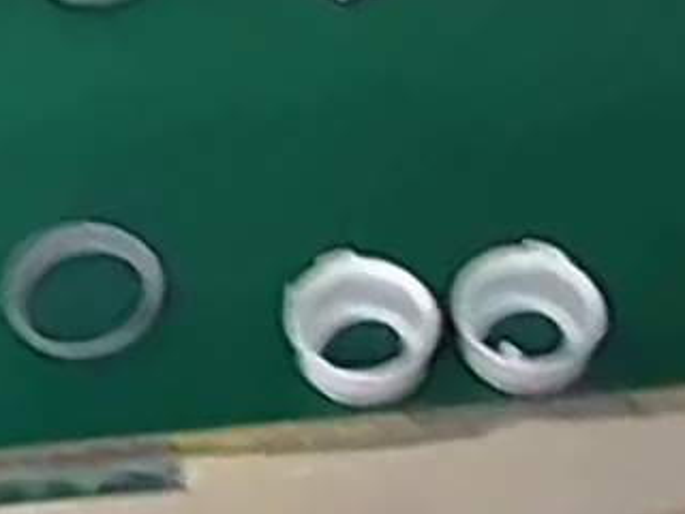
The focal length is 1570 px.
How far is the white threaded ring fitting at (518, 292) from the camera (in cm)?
61.0
